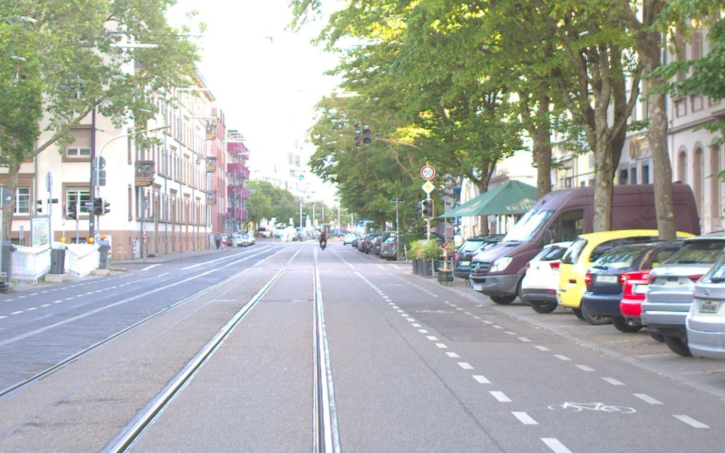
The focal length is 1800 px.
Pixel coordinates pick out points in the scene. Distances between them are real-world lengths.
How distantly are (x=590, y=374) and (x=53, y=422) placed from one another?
7.71 metres

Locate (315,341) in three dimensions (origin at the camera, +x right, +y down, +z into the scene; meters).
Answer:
(-0.66, 1.63, 25.48)

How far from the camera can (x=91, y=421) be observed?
1469 cm

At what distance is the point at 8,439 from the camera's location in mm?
13471

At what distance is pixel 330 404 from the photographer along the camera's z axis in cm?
1636

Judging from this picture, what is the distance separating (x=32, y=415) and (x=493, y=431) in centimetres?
399

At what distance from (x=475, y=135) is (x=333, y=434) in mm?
45266

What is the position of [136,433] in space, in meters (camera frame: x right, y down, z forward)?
(-1.73, 1.58, 13.79)

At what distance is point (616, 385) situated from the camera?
1887 cm

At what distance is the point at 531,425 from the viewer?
14.7 meters

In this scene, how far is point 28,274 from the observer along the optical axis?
52.7m

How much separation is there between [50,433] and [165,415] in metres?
1.51

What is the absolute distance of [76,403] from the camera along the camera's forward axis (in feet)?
53.6

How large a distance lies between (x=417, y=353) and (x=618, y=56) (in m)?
15.6

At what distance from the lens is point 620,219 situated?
37.7 m

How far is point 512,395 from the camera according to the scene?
17.4m

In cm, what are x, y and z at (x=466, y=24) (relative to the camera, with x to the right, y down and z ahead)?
(249, -480, 4332)
